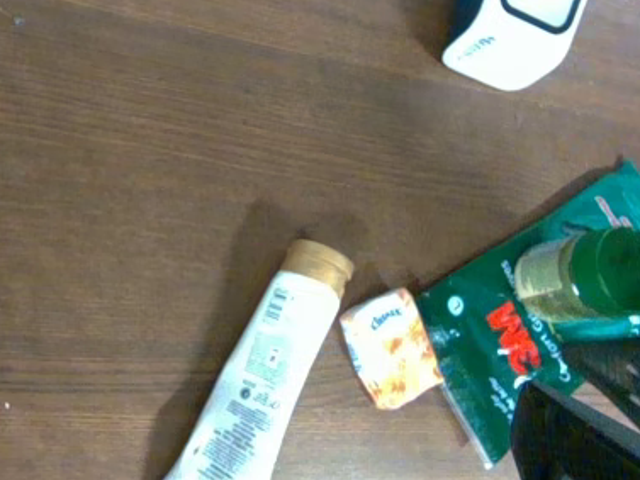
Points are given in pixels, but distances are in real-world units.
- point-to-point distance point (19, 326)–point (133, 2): 24 centimeters.
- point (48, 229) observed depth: 34 centimeters.
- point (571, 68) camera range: 57 centimeters.
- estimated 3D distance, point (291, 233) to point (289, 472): 17 centimeters.
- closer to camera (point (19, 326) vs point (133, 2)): Point (19, 326).
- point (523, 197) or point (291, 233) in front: Point (291, 233).
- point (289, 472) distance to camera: 39 centimeters.
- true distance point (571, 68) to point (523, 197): 15 centimeters.
